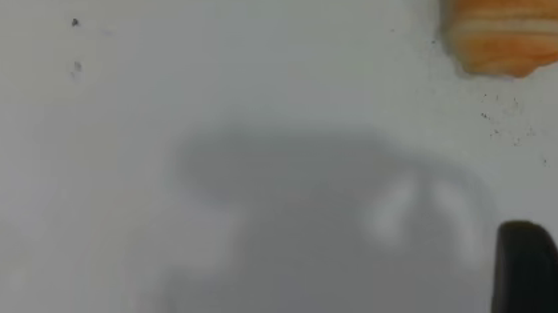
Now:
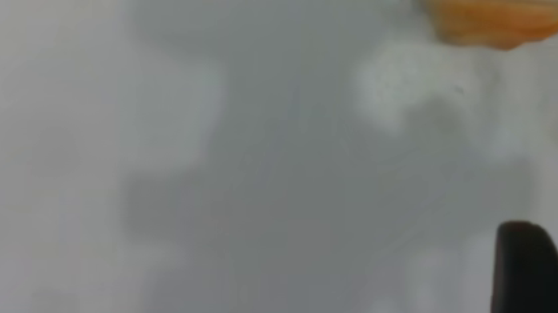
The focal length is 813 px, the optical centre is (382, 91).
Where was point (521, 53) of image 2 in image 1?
[534, 82]
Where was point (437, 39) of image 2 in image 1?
[463, 73]
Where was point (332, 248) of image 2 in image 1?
[386, 250]
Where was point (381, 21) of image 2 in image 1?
[417, 61]
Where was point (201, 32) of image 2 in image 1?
[272, 76]
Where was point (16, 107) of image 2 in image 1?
[127, 142]
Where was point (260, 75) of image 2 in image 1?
[320, 109]
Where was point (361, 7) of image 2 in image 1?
[400, 50]
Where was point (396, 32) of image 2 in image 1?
[429, 69]
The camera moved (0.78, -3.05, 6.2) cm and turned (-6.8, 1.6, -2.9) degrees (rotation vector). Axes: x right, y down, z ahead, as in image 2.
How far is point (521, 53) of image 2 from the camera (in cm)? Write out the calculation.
In image 1: (534, 82)
Lens distortion: small
With the camera's turn undone = (534, 82) rotated by (6.8, -1.6, 2.9) degrees = (514, -8)
Shift in y = -8 - 53 = -61 px
Pixels from centre = -8 - 91 = -99 px
Depth = (focal length · move down - pixels from centre · move ahead) / shift = (813 · (-3.05) - (-99) · 6.2) / (-61) = (-2479.65 - (-613.8)) / (-61) = -1865.85 / (-61) = 30.6 cm
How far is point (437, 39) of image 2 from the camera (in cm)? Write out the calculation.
In image 1: (463, 73)
Lens distortion: small
With the camera's turn undone = (463, 73) rotated by (6.8, -1.6, 2.9) degrees = (444, -20)
Shift in y = -20 - 39 = -59 px
Pixels from centre = -20 - 91 = -111 px
Depth = (focal length · move down - pixels from centre · move ahead) / shift = (813 · (-3.05) - (-111) · 6.2) / (-59) = (-2479.65 - (-688.2)) / (-59) = -1791.45 / (-59) = 30.4 cm
